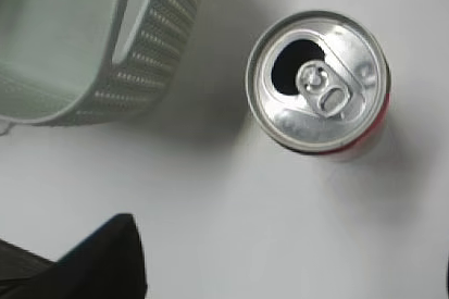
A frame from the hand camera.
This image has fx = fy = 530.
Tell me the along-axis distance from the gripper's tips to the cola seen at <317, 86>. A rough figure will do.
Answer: I'd say 3 inches.
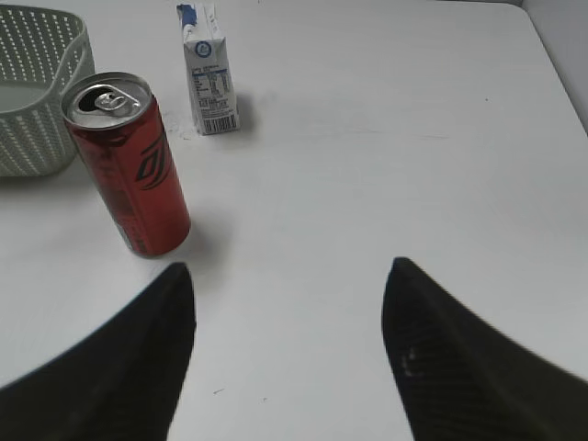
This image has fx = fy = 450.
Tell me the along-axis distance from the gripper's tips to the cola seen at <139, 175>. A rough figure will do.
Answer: I'd say 7 inches.
